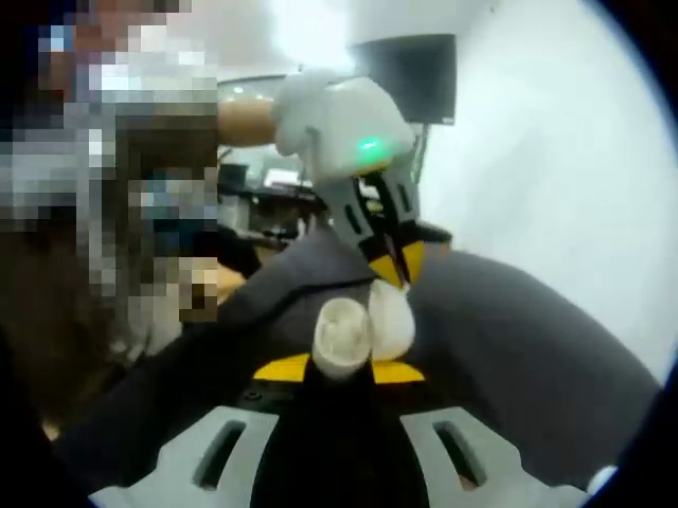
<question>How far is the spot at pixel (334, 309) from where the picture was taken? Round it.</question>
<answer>about 0.11 metres</answer>
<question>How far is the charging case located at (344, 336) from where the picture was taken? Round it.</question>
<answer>about 0.10 metres</answer>
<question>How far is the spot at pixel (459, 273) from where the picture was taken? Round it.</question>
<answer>about 0.38 metres</answer>
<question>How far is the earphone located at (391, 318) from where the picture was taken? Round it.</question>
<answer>about 0.11 metres</answer>
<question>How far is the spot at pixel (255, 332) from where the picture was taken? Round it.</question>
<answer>about 0.14 metres</answer>
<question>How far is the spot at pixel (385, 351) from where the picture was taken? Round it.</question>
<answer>about 0.10 metres</answer>
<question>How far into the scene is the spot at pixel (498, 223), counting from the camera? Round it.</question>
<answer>about 0.80 metres</answer>
